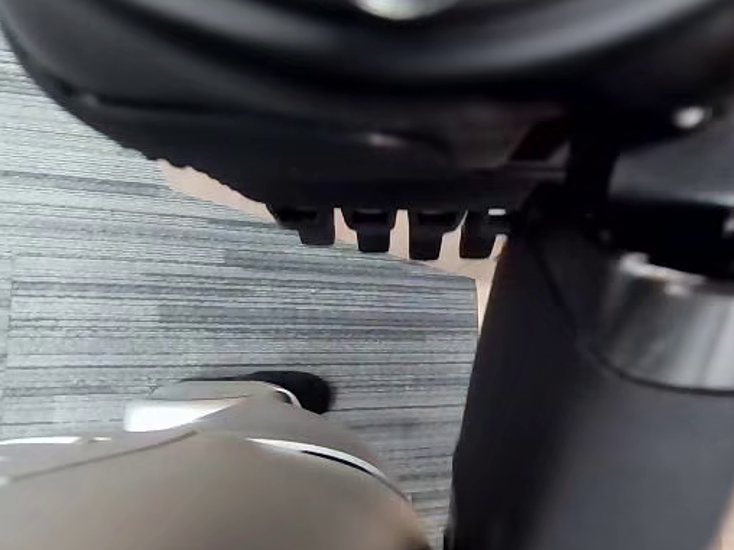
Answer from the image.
Q1. depth of pixel (217, 293)
Measure in m. Digits only.
A1. 0.593

Q2. What is the depth value of pixel (181, 329)? Measure in m. Digits only.
A2. 0.578

Q3. Let me know the depth of pixel (57, 312). Measure in m. Digits only.
A3. 0.557

Q4. Say how far pixel (72, 364) is from pixel (74, 171). Measure in m. Digits only.
A4. 0.245

